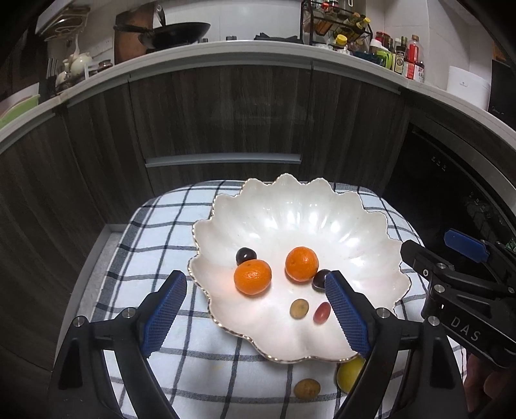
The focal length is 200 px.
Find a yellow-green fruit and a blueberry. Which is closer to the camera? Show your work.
Yellow-green fruit: at (348, 371), depth ~ 14.1 cm
Blueberry: at (246, 253), depth ~ 26.1 cm
Compare the depths: 14.1 < 26.1
Closer to the camera: yellow-green fruit
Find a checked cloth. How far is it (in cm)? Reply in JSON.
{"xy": [210, 373], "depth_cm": 16.8}
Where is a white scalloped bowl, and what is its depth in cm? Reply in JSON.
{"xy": [278, 217], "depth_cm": 33.1}
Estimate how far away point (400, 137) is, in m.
0.565
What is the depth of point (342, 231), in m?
0.308
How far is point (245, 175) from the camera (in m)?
0.720
